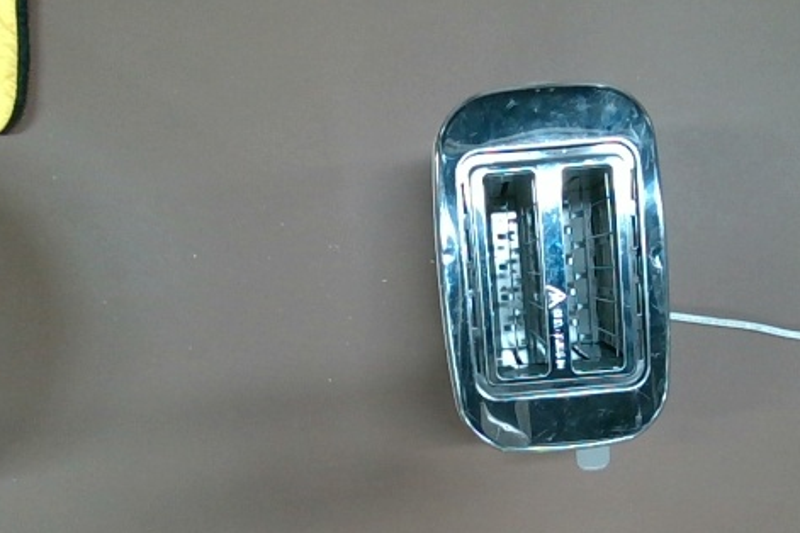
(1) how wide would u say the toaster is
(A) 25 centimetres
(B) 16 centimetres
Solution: B
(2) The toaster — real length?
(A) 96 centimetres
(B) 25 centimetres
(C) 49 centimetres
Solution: B
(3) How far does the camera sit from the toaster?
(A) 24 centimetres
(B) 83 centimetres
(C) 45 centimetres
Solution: C
